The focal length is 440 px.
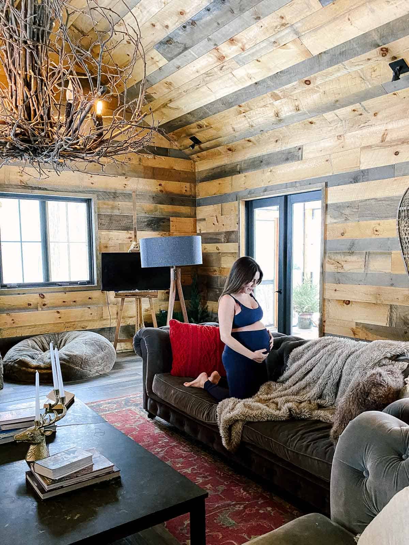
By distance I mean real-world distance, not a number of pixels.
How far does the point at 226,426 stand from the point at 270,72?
10.7 feet

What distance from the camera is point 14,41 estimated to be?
2.24m

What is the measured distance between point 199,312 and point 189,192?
1800 millimetres

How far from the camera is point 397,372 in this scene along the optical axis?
231cm

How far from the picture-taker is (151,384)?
3527 millimetres

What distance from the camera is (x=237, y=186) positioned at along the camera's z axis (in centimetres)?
569

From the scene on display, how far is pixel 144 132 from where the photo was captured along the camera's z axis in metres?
5.93

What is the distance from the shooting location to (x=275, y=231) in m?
5.33

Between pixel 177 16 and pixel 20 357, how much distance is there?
374 cm

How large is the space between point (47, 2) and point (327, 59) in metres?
2.51

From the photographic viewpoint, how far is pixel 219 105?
16.2 feet

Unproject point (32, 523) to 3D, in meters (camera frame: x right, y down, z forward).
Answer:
(-0.61, 0.89, 1.55)

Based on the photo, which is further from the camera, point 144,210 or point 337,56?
point 144,210

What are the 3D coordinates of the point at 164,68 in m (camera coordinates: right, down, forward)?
(-0.42, -2.17, 4.62)

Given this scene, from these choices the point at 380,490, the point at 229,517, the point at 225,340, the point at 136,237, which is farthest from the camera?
the point at 136,237

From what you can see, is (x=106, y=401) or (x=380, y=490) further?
(x=106, y=401)

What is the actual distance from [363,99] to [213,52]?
4.80 feet

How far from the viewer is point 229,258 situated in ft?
19.4

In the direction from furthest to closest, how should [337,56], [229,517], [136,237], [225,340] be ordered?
[136,237] > [337,56] > [225,340] > [229,517]

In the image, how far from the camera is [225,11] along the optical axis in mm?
3607

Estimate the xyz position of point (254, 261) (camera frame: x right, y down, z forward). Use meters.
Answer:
(0.36, -0.08, 3.11)

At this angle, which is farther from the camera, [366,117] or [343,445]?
[366,117]

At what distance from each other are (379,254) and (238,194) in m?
2.18
